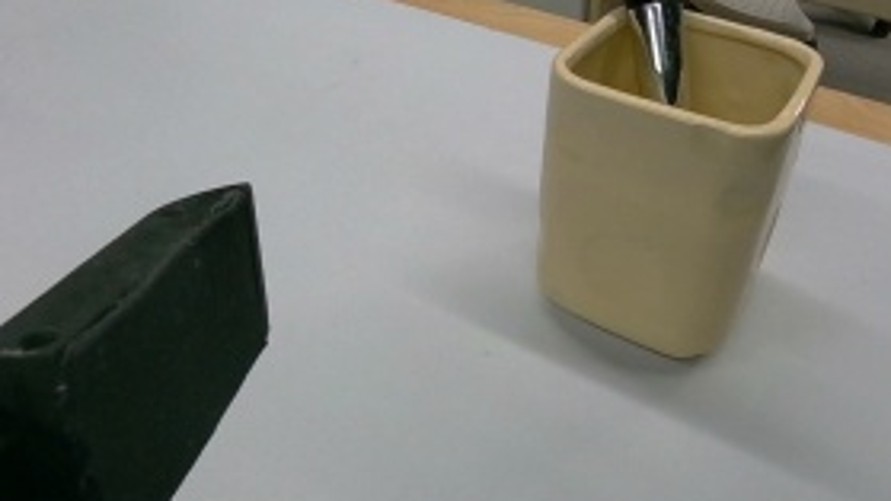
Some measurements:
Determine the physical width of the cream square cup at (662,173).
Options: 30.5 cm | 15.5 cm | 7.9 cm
7.9 cm
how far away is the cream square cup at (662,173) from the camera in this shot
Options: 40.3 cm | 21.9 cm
21.9 cm
